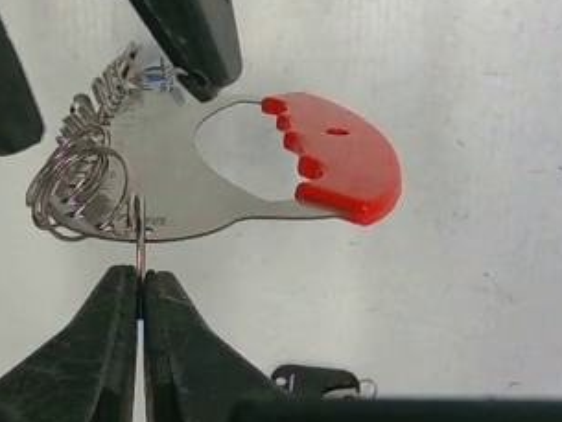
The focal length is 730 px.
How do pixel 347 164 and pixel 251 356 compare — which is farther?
pixel 251 356

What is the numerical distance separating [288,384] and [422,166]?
0.460ft

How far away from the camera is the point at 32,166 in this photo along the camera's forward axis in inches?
14.74

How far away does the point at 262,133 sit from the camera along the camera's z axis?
14.55 inches

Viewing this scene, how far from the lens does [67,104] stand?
364 mm

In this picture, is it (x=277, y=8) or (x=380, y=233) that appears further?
(x=380, y=233)

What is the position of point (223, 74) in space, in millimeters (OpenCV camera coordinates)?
(-9, -20, 108)

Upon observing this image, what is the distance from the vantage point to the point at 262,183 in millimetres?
378

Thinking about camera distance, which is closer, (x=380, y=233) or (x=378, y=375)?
(x=380, y=233)

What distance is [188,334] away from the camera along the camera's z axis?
10.5 cm

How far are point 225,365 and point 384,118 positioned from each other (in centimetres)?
28.8

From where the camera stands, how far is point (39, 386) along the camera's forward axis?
8.2 cm

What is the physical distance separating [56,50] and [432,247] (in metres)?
0.22

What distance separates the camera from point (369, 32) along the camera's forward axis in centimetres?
35.5

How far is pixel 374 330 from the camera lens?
0.40m

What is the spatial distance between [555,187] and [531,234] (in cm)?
2.6

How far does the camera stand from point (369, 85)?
363 mm

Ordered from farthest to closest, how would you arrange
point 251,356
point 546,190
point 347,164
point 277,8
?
point 251,356 > point 546,190 > point 277,8 > point 347,164

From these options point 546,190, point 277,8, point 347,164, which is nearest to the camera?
point 347,164

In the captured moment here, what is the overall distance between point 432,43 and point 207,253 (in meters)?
0.15

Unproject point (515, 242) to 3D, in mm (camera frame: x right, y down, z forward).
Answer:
(115, 15, 388)

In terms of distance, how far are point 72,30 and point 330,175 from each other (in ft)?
0.73

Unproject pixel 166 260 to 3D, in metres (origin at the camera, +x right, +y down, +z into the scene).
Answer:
(-0.062, 0.027, 0.392)
